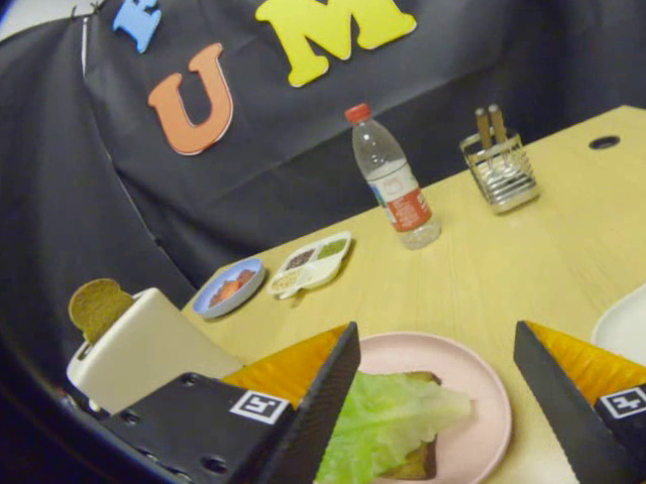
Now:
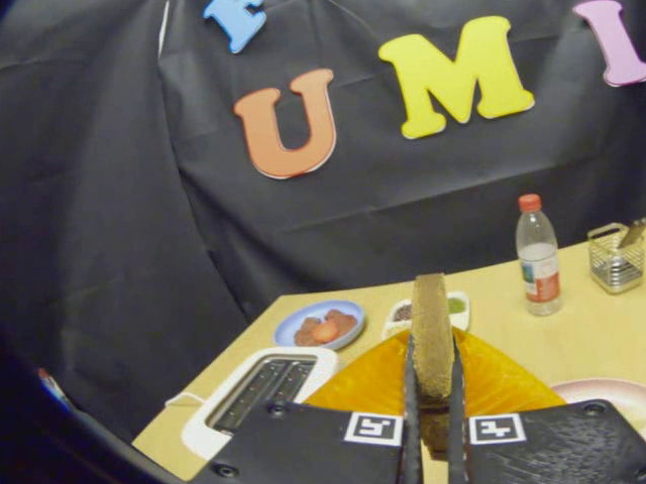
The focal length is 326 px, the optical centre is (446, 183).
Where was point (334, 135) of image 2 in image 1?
[231, 101]
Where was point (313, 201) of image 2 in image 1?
[226, 168]
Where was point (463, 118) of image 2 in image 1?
[345, 54]
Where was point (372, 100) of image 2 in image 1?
[259, 59]
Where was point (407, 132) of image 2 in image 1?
[294, 81]
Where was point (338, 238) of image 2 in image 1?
[255, 200]
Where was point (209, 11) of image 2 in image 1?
[117, 23]
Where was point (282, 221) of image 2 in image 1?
[205, 194]
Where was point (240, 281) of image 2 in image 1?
[190, 263]
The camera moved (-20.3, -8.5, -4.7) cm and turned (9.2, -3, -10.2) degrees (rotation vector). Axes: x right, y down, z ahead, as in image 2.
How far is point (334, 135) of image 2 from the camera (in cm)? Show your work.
Match in image 1: (231, 101)
Lens distortion: too large to triangulate
Depth by eye ≈ 83.2 cm
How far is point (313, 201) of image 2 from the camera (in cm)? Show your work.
Match in image 1: (226, 168)
Lens distortion: too large to triangulate
Depth by eye ≈ 84.0 cm
